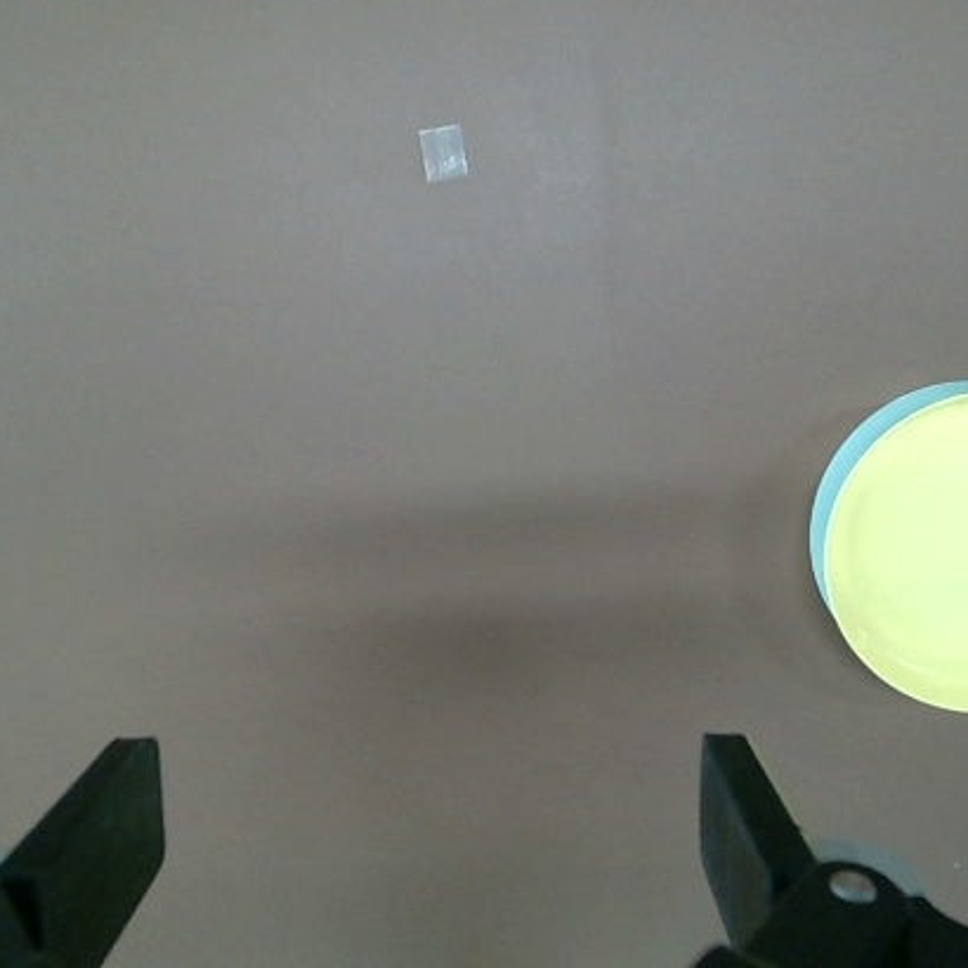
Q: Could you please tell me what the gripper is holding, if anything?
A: Nothing; it's open and empty.
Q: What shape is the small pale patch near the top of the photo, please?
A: It is roughly square and slightly tilted.
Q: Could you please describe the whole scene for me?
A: The view looks down on a plain grey-brown surface, with the dark jaws of a gripper showing at the two bottom corners. At the right edge, a yellow-green plate rests on top of a light blue one, and both are cut off by the frame. A small, pale, shiny square patch lies near the top, and the rest of the surface is mostly empty.
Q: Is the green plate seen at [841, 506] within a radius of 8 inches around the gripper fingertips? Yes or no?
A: No.
